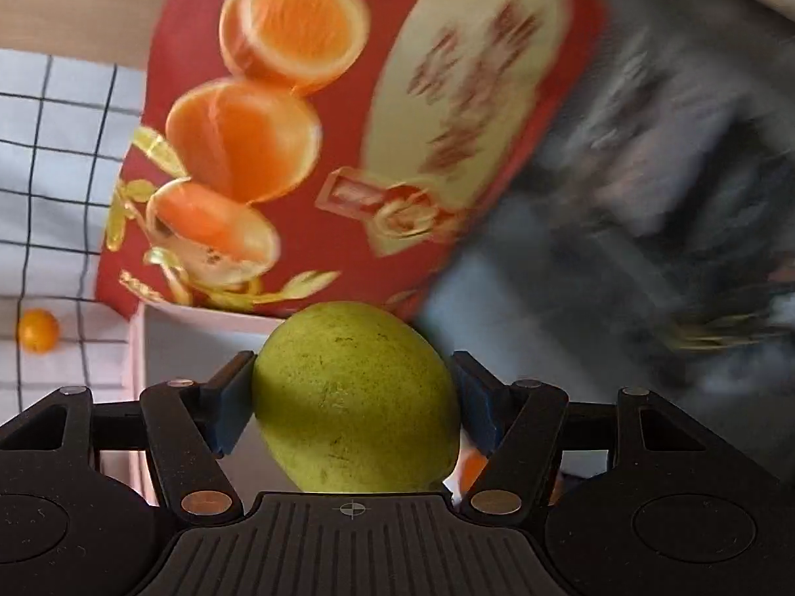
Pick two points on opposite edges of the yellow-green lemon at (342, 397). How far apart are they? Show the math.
Actual size ≈ 5.2 cm
Edges: (251, 397), (457, 397)
Apparent size = 457 - 251 = 206 px
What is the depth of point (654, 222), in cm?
29.1
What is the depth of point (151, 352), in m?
0.288
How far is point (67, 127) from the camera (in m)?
0.299
